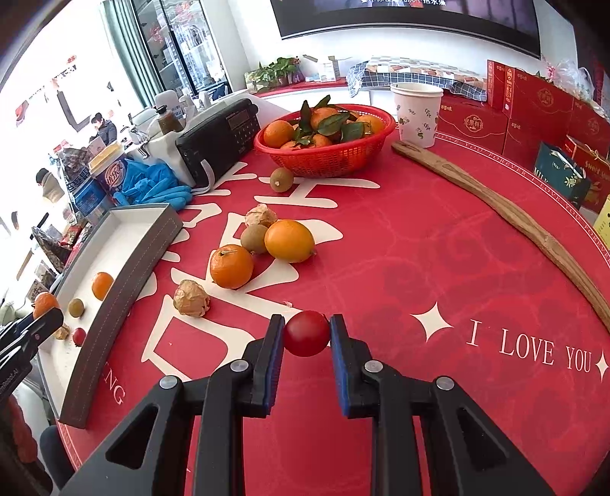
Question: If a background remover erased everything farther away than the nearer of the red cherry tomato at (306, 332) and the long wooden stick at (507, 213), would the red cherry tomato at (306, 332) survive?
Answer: yes

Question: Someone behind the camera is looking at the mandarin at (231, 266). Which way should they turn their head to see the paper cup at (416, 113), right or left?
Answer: right

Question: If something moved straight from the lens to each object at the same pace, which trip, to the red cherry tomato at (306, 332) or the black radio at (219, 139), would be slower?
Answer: the black radio

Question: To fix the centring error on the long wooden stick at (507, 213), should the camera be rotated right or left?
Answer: right

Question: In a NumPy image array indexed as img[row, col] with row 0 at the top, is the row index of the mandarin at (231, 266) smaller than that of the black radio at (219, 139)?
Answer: no

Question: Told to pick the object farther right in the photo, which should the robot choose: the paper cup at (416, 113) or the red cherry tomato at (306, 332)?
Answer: the paper cup

